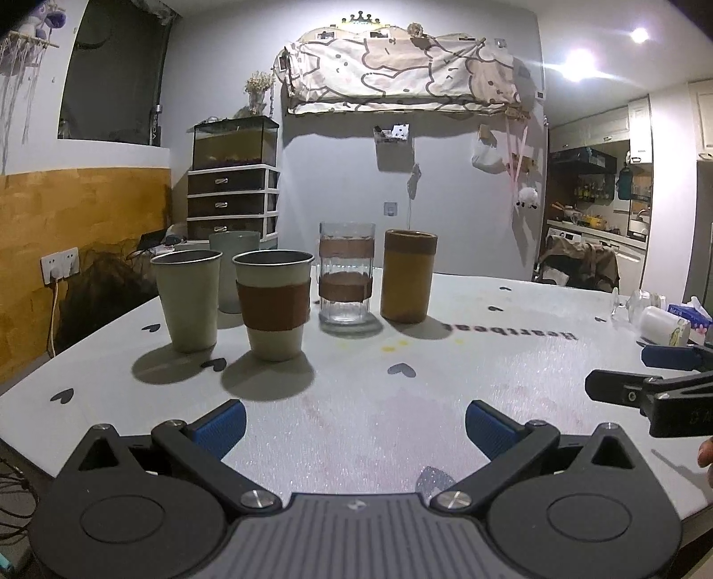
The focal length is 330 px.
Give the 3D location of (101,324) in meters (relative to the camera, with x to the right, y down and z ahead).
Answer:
(-0.734, -0.003, 0.756)

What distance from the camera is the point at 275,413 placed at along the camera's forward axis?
25.2 cm

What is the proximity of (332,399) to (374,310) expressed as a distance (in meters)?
0.240

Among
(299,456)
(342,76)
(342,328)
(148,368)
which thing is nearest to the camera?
(299,456)

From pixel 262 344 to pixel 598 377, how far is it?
11.32 inches

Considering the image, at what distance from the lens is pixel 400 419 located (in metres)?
0.253

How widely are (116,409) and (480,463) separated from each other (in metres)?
0.296

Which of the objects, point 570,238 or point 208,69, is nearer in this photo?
point 208,69

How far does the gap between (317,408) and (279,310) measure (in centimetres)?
10.1

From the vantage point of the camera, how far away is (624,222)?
6.877ft

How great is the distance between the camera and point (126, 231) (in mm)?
1032

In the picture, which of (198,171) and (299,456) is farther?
(198,171)

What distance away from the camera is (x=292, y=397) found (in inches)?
10.84

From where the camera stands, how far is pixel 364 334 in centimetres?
40.9

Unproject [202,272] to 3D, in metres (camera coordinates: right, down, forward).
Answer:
(-0.154, -0.053, 0.307)

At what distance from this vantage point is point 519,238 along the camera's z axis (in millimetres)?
1249

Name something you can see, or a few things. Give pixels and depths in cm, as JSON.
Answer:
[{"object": "white bench", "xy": [446, 356], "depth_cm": 36.0}]

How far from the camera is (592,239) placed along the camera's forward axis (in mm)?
2158
